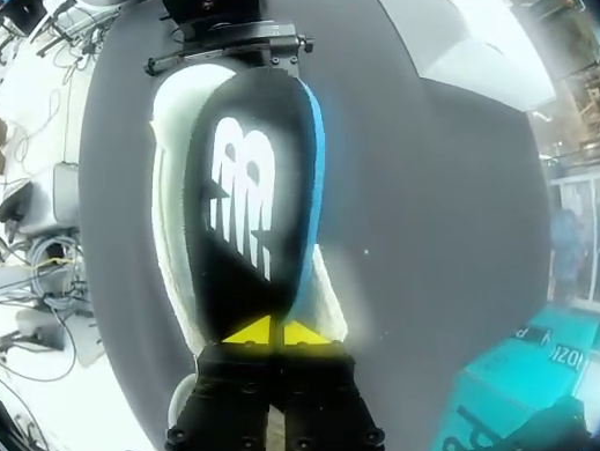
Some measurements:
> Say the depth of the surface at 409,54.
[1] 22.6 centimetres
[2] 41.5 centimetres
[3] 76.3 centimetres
1
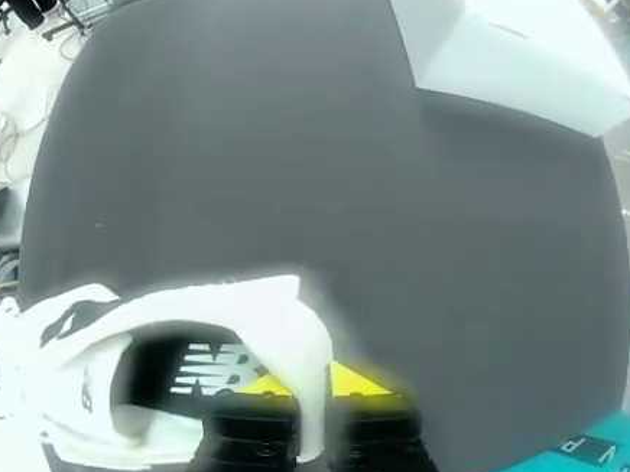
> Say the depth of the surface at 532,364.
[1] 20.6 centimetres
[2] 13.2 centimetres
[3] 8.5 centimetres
1
